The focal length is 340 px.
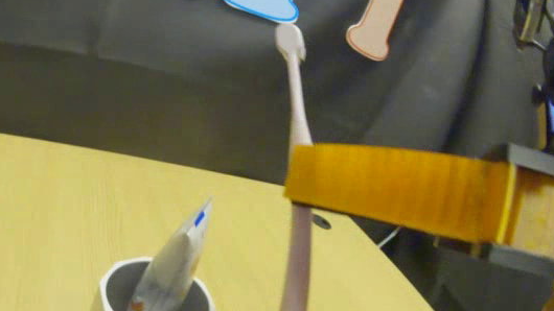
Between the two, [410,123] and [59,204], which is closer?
[59,204]

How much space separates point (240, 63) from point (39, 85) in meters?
0.378

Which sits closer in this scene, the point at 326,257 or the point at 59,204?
the point at 59,204

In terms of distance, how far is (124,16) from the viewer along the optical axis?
49.5cm

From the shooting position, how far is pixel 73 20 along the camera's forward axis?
45.8 centimetres

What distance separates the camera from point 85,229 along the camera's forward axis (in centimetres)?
32.9

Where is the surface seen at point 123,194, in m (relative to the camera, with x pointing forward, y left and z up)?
(0.446, 0.221, -0.064)

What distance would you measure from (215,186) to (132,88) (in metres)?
0.262

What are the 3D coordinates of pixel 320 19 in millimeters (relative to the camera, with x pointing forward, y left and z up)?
(661, -117, 322)

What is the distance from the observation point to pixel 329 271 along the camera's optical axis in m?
0.513

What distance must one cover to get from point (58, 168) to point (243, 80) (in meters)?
0.387

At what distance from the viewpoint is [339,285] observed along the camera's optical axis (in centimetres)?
48.9

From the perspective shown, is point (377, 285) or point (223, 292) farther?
point (377, 285)

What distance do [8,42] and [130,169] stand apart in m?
0.352

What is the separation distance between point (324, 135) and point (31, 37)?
0.614 m

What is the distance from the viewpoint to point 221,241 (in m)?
0.451

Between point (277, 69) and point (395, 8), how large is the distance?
34.5 cm

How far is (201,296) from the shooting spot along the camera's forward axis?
207 millimetres

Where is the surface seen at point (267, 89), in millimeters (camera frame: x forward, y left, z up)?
(665, 13, 150)

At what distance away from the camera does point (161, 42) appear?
1.777 feet

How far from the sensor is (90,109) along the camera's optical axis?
534 mm
